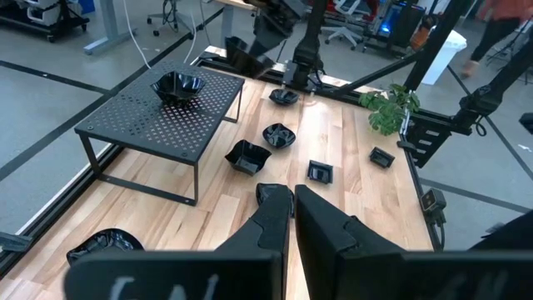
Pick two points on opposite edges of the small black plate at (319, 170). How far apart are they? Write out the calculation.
Real size ≈ 6.1 cm
Edge pixels: (308, 168), (332, 175)
Size in pixels = √((332 − 308)² + (175 − 168)²) = 25 px
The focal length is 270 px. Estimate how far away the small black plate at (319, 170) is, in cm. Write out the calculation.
Depth = focal length × real size / size in pixels = 270 × 6.1 / 25 = 65.9 cm
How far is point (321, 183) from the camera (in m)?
0.650
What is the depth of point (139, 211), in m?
0.505
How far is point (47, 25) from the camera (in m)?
2.395
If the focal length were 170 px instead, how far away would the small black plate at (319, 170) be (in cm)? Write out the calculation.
Depth = focal length × real size / size in pixels = 170 × 6.1 / 25 = 41.5 cm
